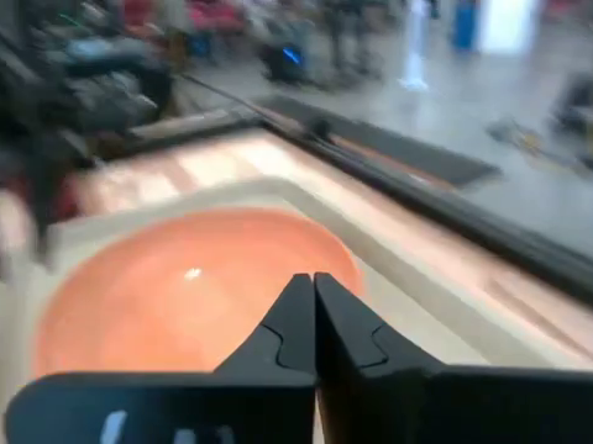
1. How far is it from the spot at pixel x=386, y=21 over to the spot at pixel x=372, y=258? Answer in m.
5.731 metres
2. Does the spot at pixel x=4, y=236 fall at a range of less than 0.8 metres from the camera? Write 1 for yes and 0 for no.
1
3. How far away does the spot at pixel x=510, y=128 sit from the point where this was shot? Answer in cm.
366.5 centimetres
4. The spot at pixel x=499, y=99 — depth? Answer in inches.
173.6 inches
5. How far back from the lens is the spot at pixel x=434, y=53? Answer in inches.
231.3 inches
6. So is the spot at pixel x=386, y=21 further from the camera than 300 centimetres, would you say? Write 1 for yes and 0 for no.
1
